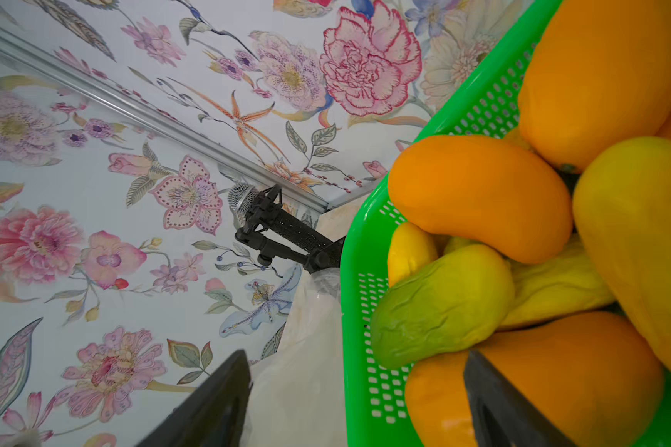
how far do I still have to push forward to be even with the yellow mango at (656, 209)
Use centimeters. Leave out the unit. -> 3.8
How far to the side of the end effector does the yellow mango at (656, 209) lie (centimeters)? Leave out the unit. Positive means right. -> 12.3
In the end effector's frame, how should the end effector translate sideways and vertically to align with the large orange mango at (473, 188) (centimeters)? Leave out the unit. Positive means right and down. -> (7.2, -3.1)
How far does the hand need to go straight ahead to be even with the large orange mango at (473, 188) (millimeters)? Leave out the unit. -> 98
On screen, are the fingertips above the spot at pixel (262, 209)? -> No
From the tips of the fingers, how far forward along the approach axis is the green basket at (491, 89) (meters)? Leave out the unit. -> 0.181
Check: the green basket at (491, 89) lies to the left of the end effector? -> No
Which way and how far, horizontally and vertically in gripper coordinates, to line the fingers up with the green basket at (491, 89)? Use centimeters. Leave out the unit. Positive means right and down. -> (10.9, -8.4)
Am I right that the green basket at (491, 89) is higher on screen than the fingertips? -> Yes
